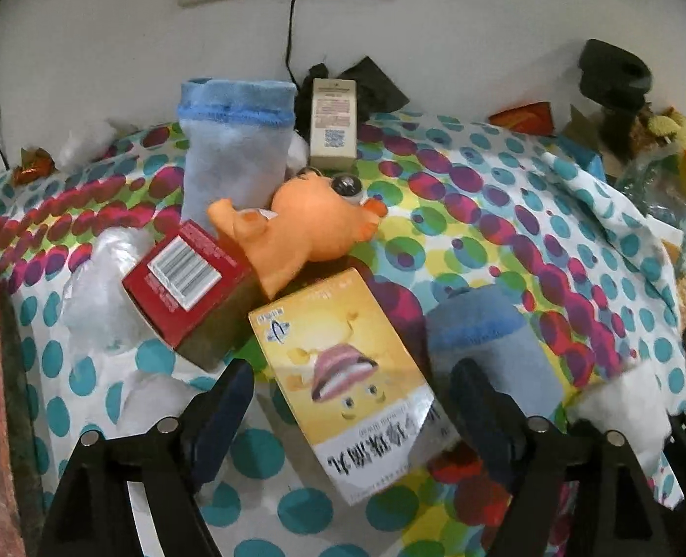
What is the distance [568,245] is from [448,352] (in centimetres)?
17.4

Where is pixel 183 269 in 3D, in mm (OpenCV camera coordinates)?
(-63, -4, 108)

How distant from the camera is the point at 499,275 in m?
0.173

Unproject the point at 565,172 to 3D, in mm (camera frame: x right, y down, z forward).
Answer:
(192, -94, 198)

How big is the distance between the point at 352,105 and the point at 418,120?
0.103 meters

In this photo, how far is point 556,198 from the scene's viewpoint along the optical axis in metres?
0.223

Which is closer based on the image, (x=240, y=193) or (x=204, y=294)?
(x=204, y=294)

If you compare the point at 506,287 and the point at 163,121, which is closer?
the point at 506,287

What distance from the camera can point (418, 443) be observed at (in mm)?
95

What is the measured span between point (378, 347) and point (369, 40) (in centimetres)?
24.0

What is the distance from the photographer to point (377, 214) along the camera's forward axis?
0.497 ft

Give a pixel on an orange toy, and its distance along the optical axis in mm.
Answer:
(301,234), 129 mm

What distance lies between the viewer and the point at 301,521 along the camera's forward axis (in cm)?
10.1

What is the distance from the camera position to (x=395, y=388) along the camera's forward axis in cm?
10.3

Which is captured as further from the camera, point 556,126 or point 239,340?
point 556,126

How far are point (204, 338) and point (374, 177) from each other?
155 mm

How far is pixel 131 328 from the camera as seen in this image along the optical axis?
0.404 ft

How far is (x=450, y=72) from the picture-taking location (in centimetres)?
22.3
